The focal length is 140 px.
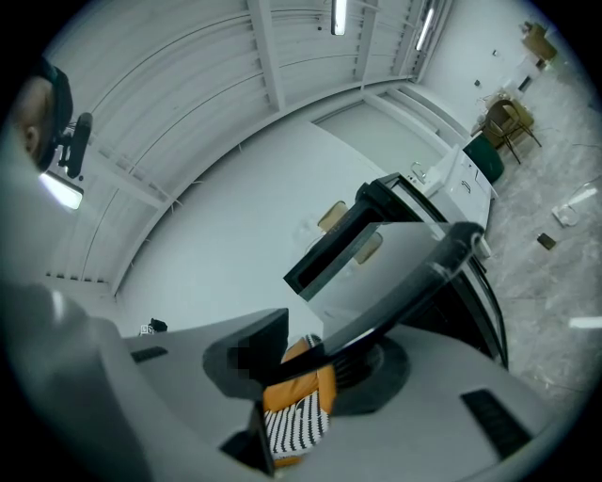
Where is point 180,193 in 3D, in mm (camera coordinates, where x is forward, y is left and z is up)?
(1368, 1555, 579)

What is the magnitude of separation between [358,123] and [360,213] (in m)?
2.390

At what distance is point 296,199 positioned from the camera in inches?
51.11

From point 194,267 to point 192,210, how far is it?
0.691m

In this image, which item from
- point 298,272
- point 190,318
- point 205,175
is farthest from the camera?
point 205,175

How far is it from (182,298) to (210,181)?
140.1cm

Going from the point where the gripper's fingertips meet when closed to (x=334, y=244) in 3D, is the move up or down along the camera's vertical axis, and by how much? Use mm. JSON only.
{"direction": "up", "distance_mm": 41}

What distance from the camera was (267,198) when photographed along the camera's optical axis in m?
1.331

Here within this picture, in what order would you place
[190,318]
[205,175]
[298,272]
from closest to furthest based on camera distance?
[298,272]
[190,318]
[205,175]

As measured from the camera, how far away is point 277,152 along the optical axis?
148.6cm

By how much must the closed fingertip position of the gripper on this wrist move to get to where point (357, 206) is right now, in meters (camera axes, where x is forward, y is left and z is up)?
(0.271, -0.153, 0.147)

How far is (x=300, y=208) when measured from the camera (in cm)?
127.1

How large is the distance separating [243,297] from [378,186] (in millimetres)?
1264

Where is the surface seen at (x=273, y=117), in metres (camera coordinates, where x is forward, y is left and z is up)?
(1.506, 0.431, 1.630)

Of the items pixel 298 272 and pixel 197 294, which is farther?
pixel 197 294

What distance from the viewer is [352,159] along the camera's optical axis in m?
1.393

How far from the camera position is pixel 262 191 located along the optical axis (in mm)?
1358

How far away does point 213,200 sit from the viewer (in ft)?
4.600

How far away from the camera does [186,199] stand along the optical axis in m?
1.458

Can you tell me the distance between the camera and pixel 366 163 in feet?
4.501

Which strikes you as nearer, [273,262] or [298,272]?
[298,272]

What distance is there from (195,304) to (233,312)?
1.571ft

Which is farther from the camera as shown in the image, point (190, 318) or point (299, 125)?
point (299, 125)

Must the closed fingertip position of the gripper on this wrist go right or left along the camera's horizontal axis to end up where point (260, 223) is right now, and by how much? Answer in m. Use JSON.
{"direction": "left", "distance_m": 0.416}

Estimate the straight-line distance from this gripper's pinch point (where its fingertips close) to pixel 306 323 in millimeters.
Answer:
1121

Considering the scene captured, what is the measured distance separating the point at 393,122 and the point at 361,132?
0.788m

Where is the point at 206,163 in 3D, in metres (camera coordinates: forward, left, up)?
(1.386, 1.202, 0.931)
